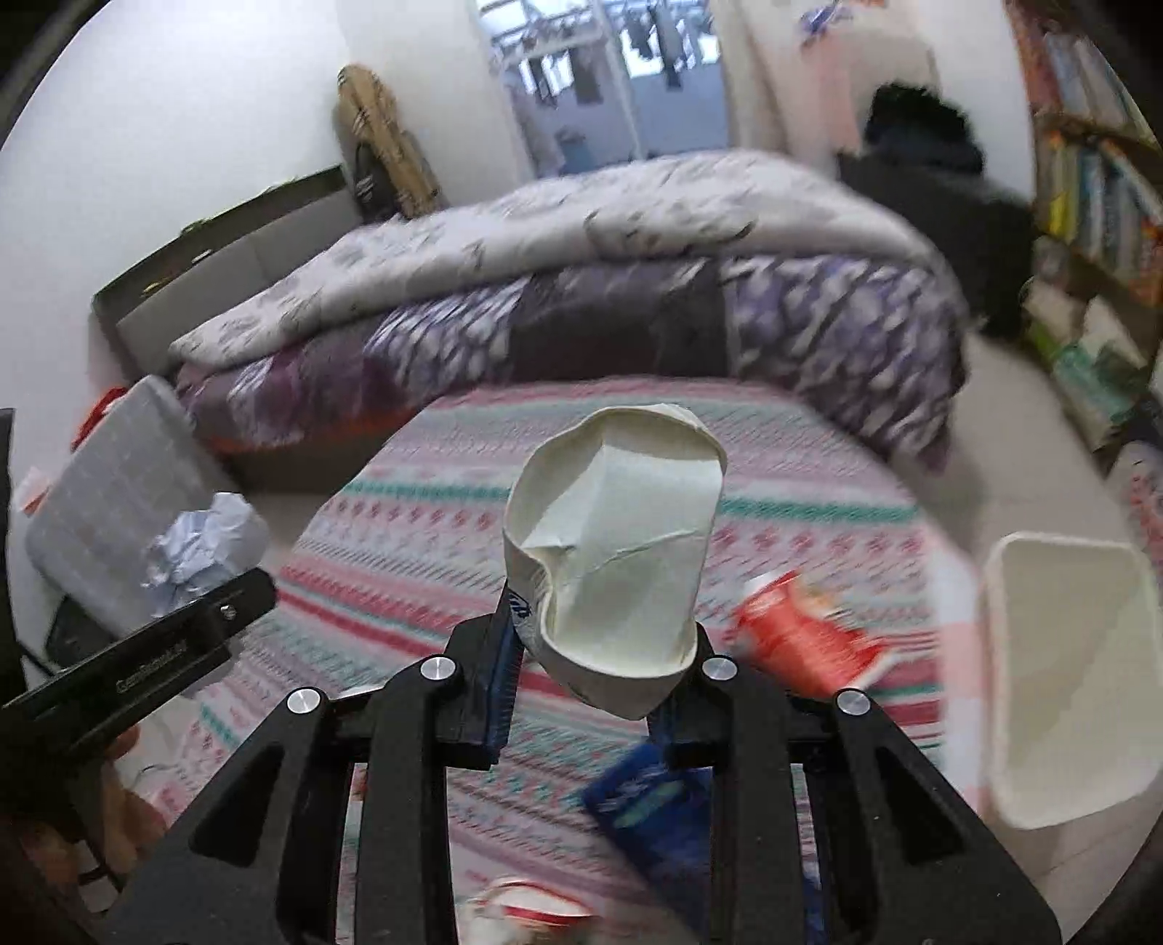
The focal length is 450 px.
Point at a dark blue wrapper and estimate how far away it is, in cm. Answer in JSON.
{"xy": [646, 799], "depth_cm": 15.9}
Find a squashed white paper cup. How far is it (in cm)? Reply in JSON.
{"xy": [617, 552], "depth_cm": 8.1}
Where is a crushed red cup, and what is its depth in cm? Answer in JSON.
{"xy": [792, 633], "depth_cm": 20.8}
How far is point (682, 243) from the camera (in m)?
0.490
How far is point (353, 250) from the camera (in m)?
1.465
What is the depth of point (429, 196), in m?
2.222
